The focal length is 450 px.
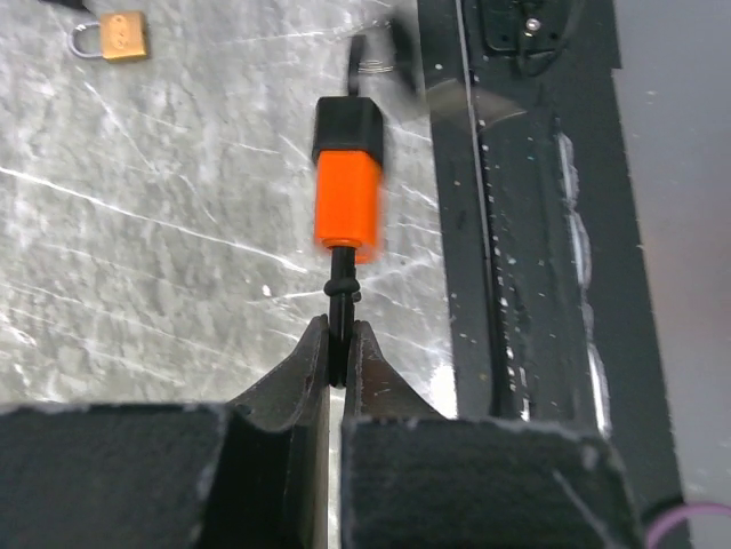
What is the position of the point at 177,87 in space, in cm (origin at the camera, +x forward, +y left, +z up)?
(34.5, 14.5, 14.7)

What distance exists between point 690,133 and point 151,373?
0.46 meters

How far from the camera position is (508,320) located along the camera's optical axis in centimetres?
33.6

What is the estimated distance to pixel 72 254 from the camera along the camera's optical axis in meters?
0.33

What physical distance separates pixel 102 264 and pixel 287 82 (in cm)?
19.6

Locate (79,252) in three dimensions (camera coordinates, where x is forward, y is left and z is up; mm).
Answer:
(327, 210, 19)

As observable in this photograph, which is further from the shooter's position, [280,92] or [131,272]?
[280,92]

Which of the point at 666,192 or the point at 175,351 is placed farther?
the point at 666,192

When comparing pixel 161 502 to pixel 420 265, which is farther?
pixel 420 265

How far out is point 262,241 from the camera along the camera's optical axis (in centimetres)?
33.4

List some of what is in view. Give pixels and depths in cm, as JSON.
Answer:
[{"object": "orange padlock", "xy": [348, 201], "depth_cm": 12.4}, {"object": "key", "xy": [375, 60], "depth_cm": 35.6}]

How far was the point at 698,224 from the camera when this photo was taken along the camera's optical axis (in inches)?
13.76

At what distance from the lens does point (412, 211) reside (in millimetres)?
343

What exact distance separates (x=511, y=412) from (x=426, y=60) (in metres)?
0.28

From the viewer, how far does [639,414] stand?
12.93 inches

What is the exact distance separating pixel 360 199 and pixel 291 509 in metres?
0.08

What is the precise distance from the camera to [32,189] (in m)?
0.33

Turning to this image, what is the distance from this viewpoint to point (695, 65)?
36.6cm
